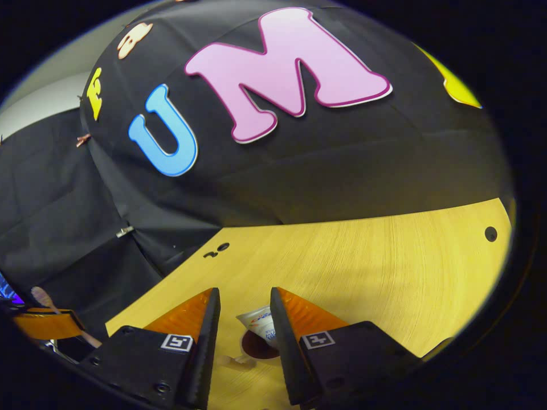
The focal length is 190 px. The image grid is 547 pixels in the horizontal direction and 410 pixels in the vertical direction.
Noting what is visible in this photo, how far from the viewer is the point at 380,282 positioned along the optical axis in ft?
0.835

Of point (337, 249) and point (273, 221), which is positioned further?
point (273, 221)

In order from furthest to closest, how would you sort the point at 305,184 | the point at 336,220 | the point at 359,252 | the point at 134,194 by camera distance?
1. the point at 134,194
2. the point at 336,220
3. the point at 305,184
4. the point at 359,252

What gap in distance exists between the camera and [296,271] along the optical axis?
38.3 cm

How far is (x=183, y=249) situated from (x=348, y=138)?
915 mm

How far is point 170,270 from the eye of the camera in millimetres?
839

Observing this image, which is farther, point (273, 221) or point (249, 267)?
point (273, 221)

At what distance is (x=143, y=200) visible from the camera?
29.91 inches

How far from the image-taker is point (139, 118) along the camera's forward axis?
0.430m

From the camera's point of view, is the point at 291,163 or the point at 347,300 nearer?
the point at 347,300

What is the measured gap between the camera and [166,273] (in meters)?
0.841

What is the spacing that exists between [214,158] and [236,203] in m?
0.191

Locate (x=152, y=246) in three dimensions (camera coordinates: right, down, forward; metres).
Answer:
(-0.647, 0.257, 0.814)

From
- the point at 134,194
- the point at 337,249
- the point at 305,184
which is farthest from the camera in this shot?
the point at 134,194

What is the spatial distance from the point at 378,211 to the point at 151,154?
747 millimetres

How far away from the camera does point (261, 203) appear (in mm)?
548

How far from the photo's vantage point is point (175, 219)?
2.558 feet

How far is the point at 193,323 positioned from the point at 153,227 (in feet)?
2.941

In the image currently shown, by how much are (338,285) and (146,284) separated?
3.371 ft

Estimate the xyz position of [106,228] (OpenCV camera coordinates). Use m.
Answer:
(-0.851, 0.131, 0.641)

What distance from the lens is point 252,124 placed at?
1.183 ft

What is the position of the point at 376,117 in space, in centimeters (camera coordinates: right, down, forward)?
(19.5, -17.7, 25.8)

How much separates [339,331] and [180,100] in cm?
55.2
